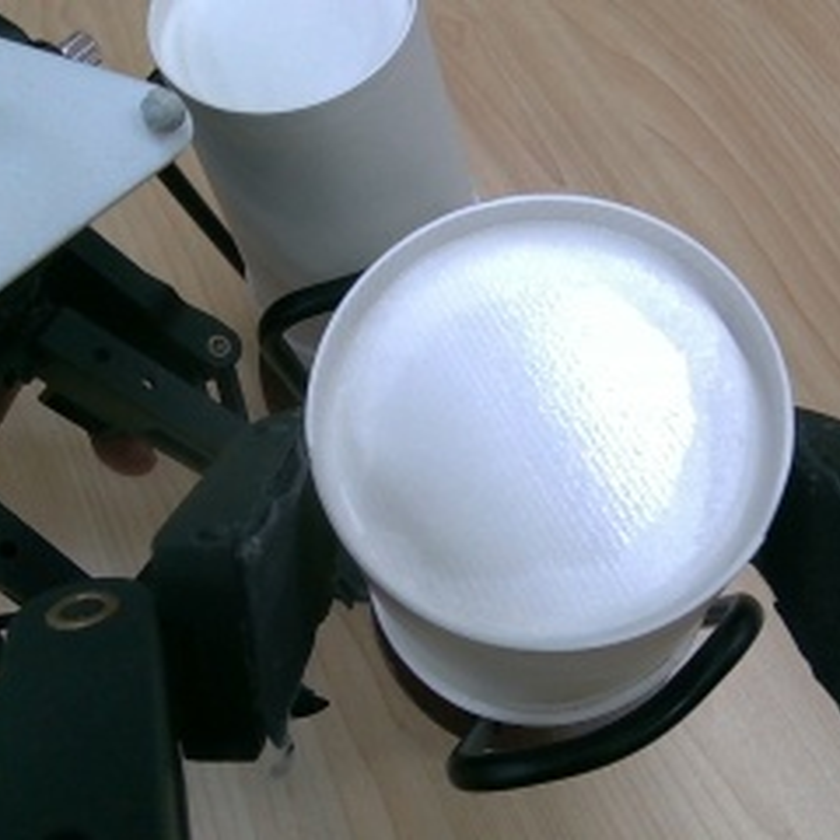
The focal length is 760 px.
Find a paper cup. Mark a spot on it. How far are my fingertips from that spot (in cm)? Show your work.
Where the fingertips would meet: pixel (541, 463), depth ≈ 11.2 cm
Paper cup: pixel (551, 393), depth ≈ 8.8 cm
Ahead = object depth - fingertip depth = 8.8 - 11.2 = -2.4 cm
Right of the fingertips ≈ -0.1 cm
Down from the fingertips ≈ -0.9 cm
Total distance = √(ahead² + right² + down²) = √((-2.4)² + (-0.1)² + (-0.9)²) = 2.6 cm
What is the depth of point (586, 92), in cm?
34.2
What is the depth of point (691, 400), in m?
0.09
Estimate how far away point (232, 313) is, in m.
0.32
